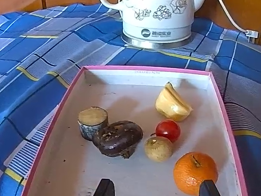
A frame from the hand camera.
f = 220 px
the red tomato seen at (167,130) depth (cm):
22.6
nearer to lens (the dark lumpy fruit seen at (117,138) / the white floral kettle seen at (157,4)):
dark lumpy fruit
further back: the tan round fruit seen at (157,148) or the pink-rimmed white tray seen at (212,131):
pink-rimmed white tray
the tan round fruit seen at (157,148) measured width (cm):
2.8
